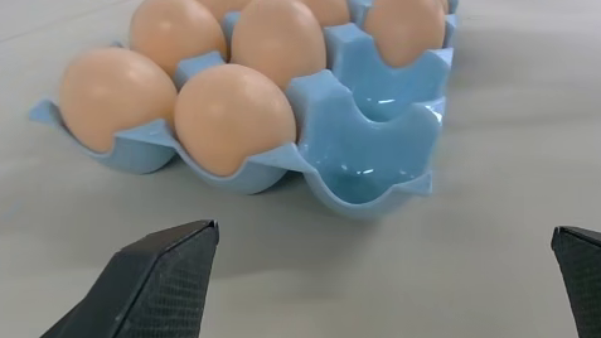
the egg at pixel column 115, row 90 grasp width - 3.6 cm
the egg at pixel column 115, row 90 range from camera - 15.9 cm
